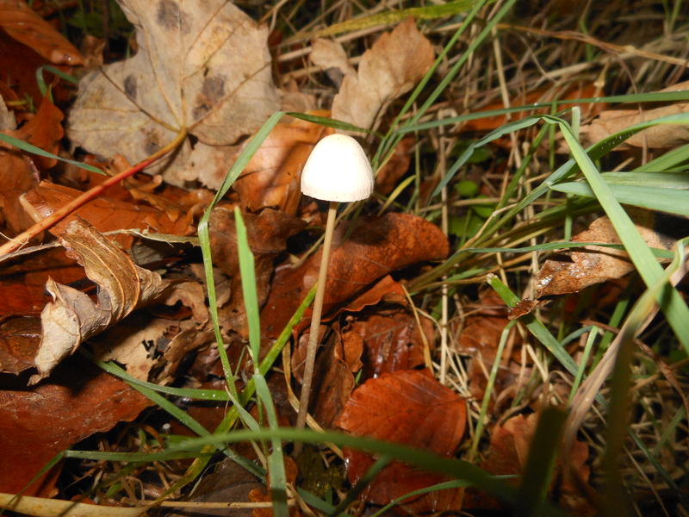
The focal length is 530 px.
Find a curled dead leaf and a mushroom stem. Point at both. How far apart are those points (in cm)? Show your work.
Curled dead leaf: pixel (79, 305), depth: about 14.2 cm
Mushroom stem: pixel (315, 318), depth: about 14.7 cm
Offset in the image plane: about 6.2 cm
Depth offset = 14.7 - 14.2 = 0.5 cm
Distance = sqrt(offset in the image plane^2 + depth offset^2) = sqrt(6.2^2 + 0.5^2) = 6.2 cm
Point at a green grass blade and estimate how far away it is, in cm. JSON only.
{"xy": [205, 235], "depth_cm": 13.9}
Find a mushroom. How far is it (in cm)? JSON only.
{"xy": [332, 186], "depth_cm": 13.4}
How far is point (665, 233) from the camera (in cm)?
15.6
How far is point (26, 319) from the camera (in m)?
0.155
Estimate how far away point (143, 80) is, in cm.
21.4
